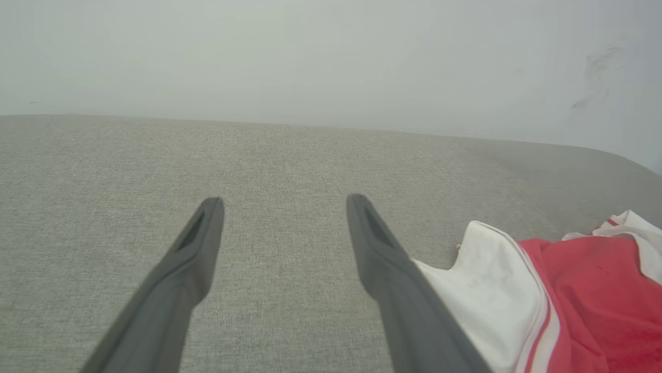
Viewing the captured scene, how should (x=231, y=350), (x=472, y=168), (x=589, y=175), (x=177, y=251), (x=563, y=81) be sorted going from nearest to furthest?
(x=177, y=251)
(x=231, y=350)
(x=472, y=168)
(x=589, y=175)
(x=563, y=81)

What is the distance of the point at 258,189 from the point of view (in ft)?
0.952

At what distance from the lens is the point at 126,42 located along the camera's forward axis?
1.536ft

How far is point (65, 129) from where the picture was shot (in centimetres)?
33.5

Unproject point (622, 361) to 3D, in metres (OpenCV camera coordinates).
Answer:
(0.170, 0.102, 0.188)

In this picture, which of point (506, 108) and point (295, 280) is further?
point (506, 108)

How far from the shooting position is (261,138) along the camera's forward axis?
0.384 m

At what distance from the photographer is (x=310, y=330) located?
0.194 meters

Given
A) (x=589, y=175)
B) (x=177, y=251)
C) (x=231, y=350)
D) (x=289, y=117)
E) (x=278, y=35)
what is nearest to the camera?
(x=177, y=251)

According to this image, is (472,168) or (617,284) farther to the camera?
(472,168)

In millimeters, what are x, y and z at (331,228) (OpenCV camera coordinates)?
(-1, 36, 265)

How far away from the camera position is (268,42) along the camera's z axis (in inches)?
20.28

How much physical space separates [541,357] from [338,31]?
512 millimetres

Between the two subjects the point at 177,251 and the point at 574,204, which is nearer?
the point at 177,251

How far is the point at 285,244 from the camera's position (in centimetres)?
24.2

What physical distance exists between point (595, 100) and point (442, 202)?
2.171 ft

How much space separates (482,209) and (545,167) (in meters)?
0.186

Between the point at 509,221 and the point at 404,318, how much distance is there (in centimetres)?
29.7

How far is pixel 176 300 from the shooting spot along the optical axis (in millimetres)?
65

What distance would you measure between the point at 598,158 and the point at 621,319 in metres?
0.448

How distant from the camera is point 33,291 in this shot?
17.4cm

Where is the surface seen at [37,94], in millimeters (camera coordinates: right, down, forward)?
(-520, -164, 485)

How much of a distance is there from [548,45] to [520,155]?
315mm
